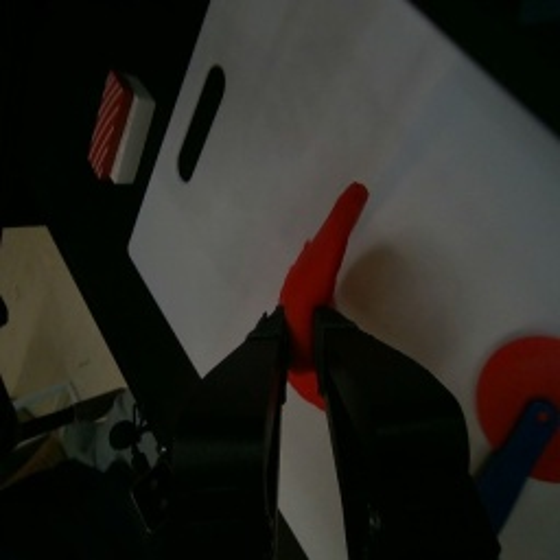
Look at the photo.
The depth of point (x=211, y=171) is 33.7 cm.
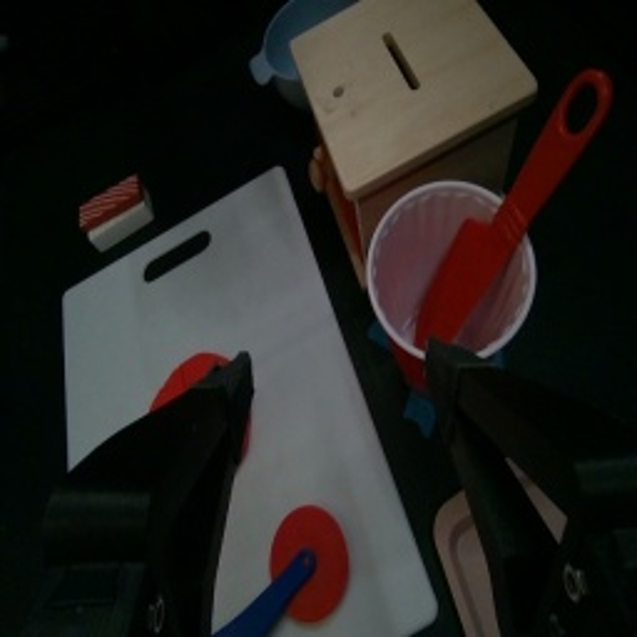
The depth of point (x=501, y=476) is 11.3 cm.
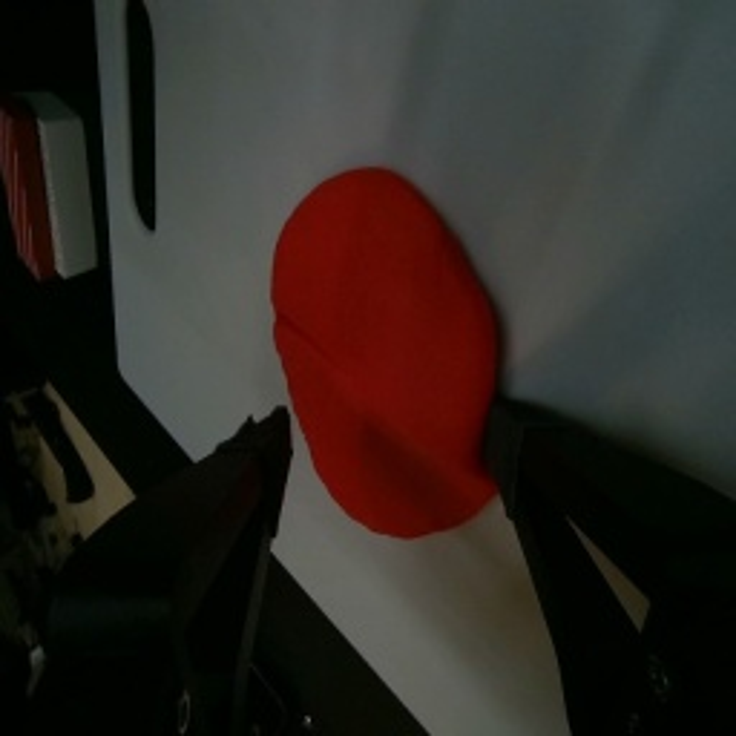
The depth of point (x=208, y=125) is 21.1 cm.
